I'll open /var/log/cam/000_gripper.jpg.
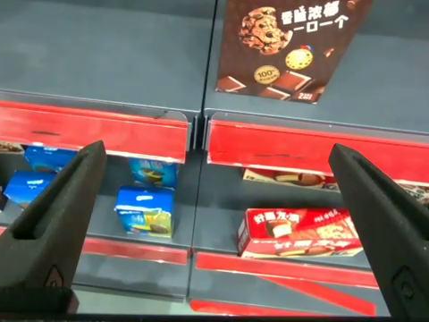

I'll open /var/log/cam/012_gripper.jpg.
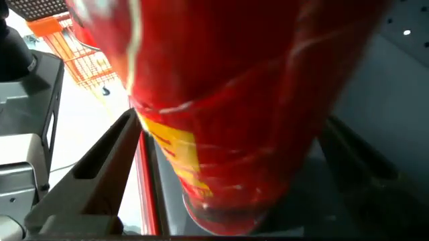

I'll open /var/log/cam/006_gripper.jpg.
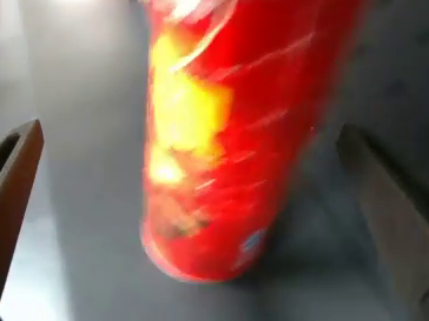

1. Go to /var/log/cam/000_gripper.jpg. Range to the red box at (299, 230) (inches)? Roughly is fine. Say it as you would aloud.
Twenty-one inches
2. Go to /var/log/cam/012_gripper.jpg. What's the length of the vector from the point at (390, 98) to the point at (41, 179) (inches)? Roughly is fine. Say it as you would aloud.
Eighteen inches
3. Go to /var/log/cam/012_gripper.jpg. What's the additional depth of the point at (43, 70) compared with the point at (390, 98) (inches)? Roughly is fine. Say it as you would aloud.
Seven inches
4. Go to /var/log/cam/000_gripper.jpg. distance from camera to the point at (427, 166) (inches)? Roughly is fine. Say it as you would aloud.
Ten inches
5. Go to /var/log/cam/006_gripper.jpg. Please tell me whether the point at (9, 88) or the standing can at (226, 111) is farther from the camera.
The point at (9, 88)
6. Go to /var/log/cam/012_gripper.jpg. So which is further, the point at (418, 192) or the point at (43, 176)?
The point at (43, 176)
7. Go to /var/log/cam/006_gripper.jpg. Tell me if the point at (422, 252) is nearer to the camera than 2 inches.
Nope
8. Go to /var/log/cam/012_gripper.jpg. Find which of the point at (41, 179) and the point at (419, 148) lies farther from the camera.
The point at (41, 179)
